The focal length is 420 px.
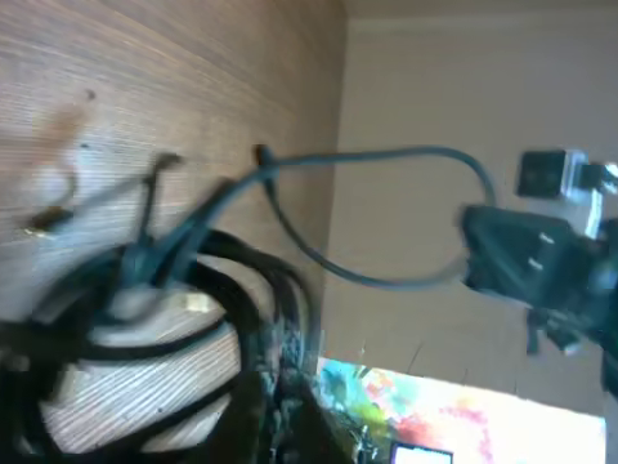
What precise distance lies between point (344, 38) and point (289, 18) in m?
0.34

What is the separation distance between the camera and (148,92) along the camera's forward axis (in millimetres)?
335

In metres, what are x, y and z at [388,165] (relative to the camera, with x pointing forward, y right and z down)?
(0.934, 0.172, -0.146)

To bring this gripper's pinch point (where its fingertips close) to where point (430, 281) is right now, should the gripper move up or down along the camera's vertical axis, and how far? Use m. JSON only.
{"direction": "down", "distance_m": 0.076}

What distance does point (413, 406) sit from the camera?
253.4cm

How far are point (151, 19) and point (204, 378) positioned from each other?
380 millimetres

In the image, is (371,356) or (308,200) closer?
(308,200)

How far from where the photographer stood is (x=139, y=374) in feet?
1.21

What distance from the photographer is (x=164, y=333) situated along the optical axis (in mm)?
395

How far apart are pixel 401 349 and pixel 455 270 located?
0.22 metres

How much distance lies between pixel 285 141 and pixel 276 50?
0.13 m

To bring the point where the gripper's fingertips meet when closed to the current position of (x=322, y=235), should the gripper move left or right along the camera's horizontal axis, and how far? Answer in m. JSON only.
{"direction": "right", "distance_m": 0.036}

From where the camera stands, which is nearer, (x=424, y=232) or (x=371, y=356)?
(x=424, y=232)

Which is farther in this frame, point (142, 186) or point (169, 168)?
point (169, 168)

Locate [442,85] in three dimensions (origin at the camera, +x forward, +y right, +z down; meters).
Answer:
(0.887, 0.275, -0.304)

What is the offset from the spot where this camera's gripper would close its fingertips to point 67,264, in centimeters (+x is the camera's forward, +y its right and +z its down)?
(18.2, -16.0, -1.1)

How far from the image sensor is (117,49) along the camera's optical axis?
0.30 meters

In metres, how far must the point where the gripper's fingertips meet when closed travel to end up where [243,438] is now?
0.04

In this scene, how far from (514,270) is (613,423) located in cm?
19.5

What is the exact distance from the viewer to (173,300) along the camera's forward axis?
1.332ft

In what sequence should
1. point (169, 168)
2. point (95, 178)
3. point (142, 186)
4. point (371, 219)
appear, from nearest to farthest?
point (95, 178) < point (142, 186) < point (169, 168) < point (371, 219)

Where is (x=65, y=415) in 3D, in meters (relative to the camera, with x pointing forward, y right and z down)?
(0.290, -0.178, 0.134)

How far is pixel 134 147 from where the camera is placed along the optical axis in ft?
1.07

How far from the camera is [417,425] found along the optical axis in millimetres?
2543

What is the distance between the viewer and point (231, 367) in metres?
0.56

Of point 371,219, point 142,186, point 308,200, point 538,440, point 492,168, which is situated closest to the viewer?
point 142,186

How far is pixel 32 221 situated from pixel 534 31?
0.93 meters
